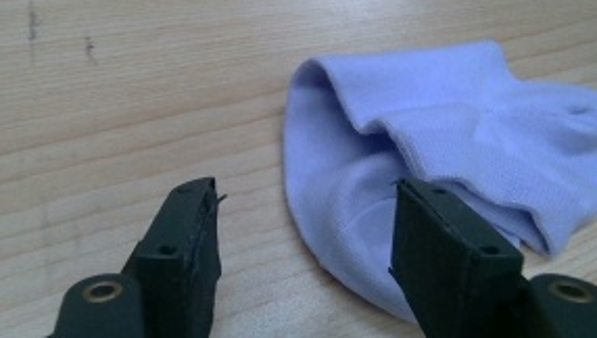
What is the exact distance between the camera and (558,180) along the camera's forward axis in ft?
0.52

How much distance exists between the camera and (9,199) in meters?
0.13

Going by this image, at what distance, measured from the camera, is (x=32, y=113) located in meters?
0.15

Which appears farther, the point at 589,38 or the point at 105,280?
the point at 589,38

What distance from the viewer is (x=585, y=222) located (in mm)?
157

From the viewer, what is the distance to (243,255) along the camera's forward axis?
0.444 ft

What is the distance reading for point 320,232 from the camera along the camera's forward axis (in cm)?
13.4

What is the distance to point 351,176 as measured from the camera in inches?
5.36

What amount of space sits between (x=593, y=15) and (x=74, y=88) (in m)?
0.23

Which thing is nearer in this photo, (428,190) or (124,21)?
(428,190)

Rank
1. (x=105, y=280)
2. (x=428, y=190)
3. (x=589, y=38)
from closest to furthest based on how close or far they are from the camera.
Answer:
1. (x=105, y=280)
2. (x=428, y=190)
3. (x=589, y=38)

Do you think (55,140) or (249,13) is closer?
(55,140)

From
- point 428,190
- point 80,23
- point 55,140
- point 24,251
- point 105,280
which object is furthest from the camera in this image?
point 80,23

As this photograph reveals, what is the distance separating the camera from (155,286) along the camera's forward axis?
0.07 m

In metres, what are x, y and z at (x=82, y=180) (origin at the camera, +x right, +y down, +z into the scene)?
(-0.070, 0.004, 0.140)

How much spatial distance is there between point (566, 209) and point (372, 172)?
0.07 meters

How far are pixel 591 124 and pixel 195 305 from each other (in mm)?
159

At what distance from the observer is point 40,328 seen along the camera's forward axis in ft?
0.38

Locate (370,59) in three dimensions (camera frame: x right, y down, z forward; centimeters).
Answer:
(2.4, -3.7, 15.7)

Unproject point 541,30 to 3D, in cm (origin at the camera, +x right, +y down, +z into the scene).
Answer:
(10.6, -6.1, 21.1)

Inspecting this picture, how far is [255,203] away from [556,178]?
0.10m

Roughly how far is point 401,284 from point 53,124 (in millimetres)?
125

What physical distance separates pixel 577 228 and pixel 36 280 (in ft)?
0.56
